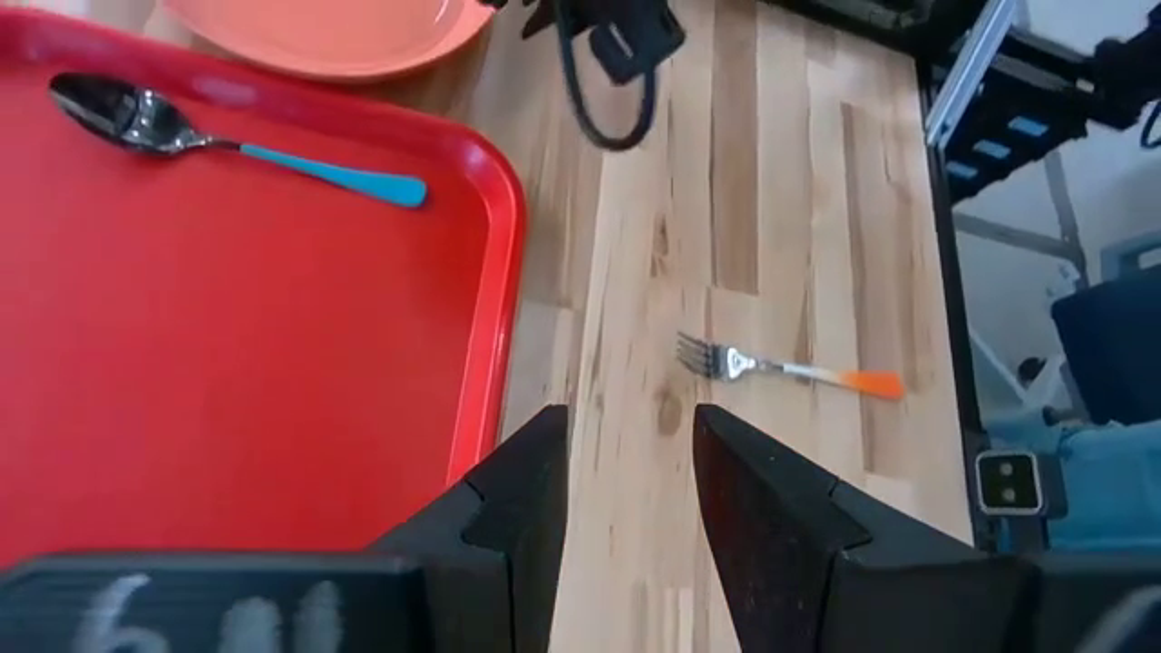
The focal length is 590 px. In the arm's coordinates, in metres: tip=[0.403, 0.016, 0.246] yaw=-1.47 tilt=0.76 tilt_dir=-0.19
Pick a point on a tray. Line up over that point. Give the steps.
Tray: pixel (256, 318)
Where the gripper would land: (487, 519)
Gap right in the picture ≈ -0.139 m
Gap up in the picture ≈ 0.106 m
Picture right, in the arm's axes = (cos(yaw), sin(yaw)) = (cos(-1.47), sin(-1.47)) = (0.101, -0.995)
Picture up, in the arm's axes = (-sin(yaw), cos(yaw)) = (0.995, 0.101)
Move = gap right × picture right + gap up × picture up = -0.139 × (0.101, -0.995) + 0.106 × (0.995, 0.101) = (0.091, 0.149) m
New position = tip + move = (0.403, 0.016) + (0.091, 0.149) = (0.494, 0.165) m
Length of the move = √(0.091² + 0.149²) = 0.175 m
Lined up to begin with (within 0.02 m)? 0.175 ≥ 0.02, so no
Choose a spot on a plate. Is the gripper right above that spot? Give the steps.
Plate: pixel (349, 38)
Where the gripper would land: (487, 519)
Gap right in the picture ≈ -0.119 m
Gap up in the picture ≈ 0.319 m
Picture right, in the arm's axes = (cos(yaw), sin(yaw)) = (cos(-1.47), sin(-1.47)) = (0.101, -0.995)
Picture up, in the arm's axes = (-sin(yaw), cos(yaw)) = (0.995, 0.101)
Move = gap right × picture right + gap up × picture up = -0.119 × (0.101, -0.995) + 0.319 × (0.995, 0.101) = (0.305, 0.151) m
New position = tip + move = (0.403, 0.016) + (0.305, 0.151) = (0.708, 0.167) m
Length of the move = √(0.305² + 0.151²) = 0.340 m
Lined up (within 0.02 m)? 0.340 ≥ 0.02, so no
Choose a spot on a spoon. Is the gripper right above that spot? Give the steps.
Spoon: pixel (122, 111)
Where the gripper would land: (487, 519)
Gap right in the picture ≈ -0.222 m
Gap up in the picture ≈ 0.211 m
Picture right, in the arm's axes = (cos(yaw), sin(yaw)) = (cos(-1.47), sin(-1.47)) = (0.101, -0.995)
Picture up, in the arm's axes = (-sin(yaw), cos(yaw)) = (0.995, 0.101)
Move = gap right × picture right + gap up × picture up = -0.222 × (0.101, -0.995) + 0.211 × (0.995, 0.101) = (0.188, 0.242) m
New position = tip + move = (0.403, 0.016) + (0.188, 0.242) = (0.591, 0.258) m
Length of the move = √(0.188² + 0.242²) = 0.306 m
Lined up (within 0.02 m)? 0.306 ≥ 0.02, so no
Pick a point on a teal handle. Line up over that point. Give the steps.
Teal handle: pixel (396, 189)
Where the gripper would land: (487, 519)
Gap right in the picture ≈ -0.073 m
Gap up in the picture ≈ 0.201 m
Picture right, in the arm's axes = (cos(yaw), sin(yaw)) = (cos(-1.47), sin(-1.47)) = (0.101, -0.995)
Picture up, in the arm's axes = (-sin(yaw), cos(yaw)) = (0.995, 0.101)
Move = gap right × picture right + gap up × picture up = -0.073 × (0.101, -0.995) + 0.201 × (0.995, 0.101) = (0.193, 0.093) m
New position = tip + move = (0.403, 0.016) + (0.193, 0.093) = (0.596, 0.109) m
Length of the move = √(0.193² + 0.093²) = 0.214 m
Lined up to begin with (within 0.02 m)? 0.214 ≥ 0.02, so no
